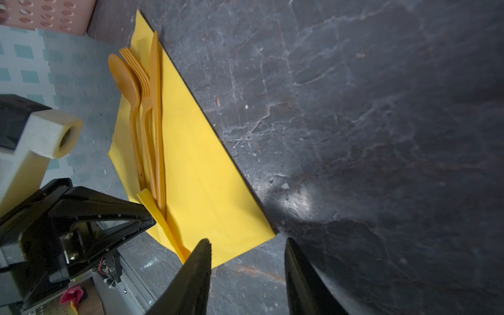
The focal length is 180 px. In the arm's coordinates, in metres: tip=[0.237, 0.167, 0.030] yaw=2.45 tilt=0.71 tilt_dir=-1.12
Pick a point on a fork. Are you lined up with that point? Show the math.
Fork: at (126, 53)
Where the gripper would land if lowered straight down: (265, 232)
Gap right in the picture ≈ -0.142 m
Gap up in the picture ≈ 0.118 m
Picture right, in the arm's axes = (cos(yaw), sin(yaw)) = (cos(2.45), sin(2.45)) = (-0.770, 0.638)
Picture up, in the arm's axes = (-sin(yaw), cos(yaw)) = (-0.638, -0.770)
Move = gap right × picture right + gap up × picture up = -0.142 × (-0.770, 0.638) + 0.118 × (-0.638, -0.770) = (0.034, -0.181) m
Target = tip + move = (0.237, 0.167) + (0.034, -0.181) = (0.271, -0.014) m
Distance to move = √(0.034² + (-0.181)²) = 0.184 m
Lined up (within 0.02 m)? 0.184 ≥ 0.02, so no
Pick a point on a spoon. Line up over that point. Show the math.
Spoon: at (123, 75)
Where the gripper would land if lowered straight down: (265, 232)
Gap right in the picture ≈ -0.151 m
Gap up in the picture ≈ 0.101 m
Picture right, in the arm's axes = (cos(yaw), sin(yaw)) = (cos(2.45), sin(2.45)) = (-0.770, 0.638)
Picture up, in the arm's axes = (-sin(yaw), cos(yaw)) = (-0.638, -0.770)
Move = gap right × picture right + gap up × picture up = -0.151 × (-0.770, 0.638) + 0.101 × (-0.638, -0.770) = (0.052, -0.174) m
Target = tip + move = (0.237, 0.167) + (0.052, -0.174) = (0.289, -0.007) m
Distance to move = √(0.052² + (-0.174)²) = 0.182 m
Lined up to begin with (within 0.02 m)? 0.182 ≥ 0.02, so no
